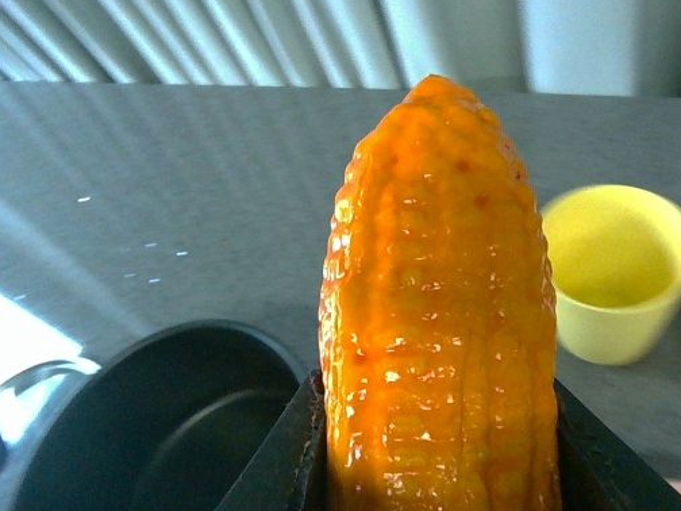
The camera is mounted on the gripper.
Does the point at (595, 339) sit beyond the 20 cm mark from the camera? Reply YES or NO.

YES

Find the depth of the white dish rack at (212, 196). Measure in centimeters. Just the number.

not in this picture

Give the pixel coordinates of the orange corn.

(442, 323)

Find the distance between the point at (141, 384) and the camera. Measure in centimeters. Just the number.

33.5

